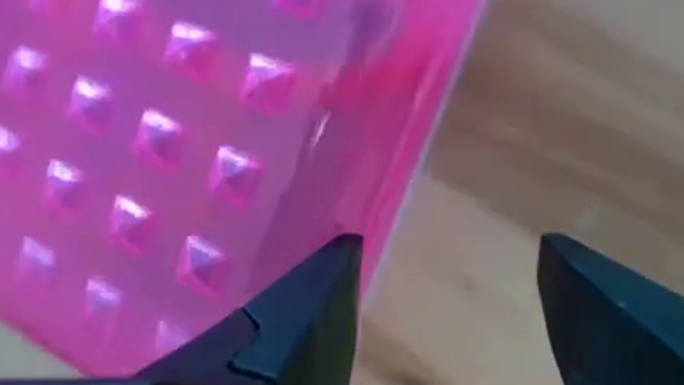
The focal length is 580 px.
**What's the distance from my viewpoint to the spot at pixel 622,295?
1) 7.6 cm
2) 4.5 cm**
1

**Say the depth of the spot at pixel 440,259.
1) 22.7 cm
2) 15.7 cm
3) 7.5 cm
4) 10.8 cm**
2

**how far away is the spot at pixel 98,133 from the camera in this shot
1) 15.4 cm
2) 44.7 cm
3) 76.1 cm
4) 26.2 cm**
1

**the spot at pixel 660,217 or the spot at pixel 310,361 nearer to camera
1) the spot at pixel 660,217
2) the spot at pixel 310,361**
2

**Where along the depth axis is the spot at pixel 93,64, counting from the camera?
1) 15.2 cm
2) 8.9 cm
3) 5.2 cm
4) 26.2 cm**
1

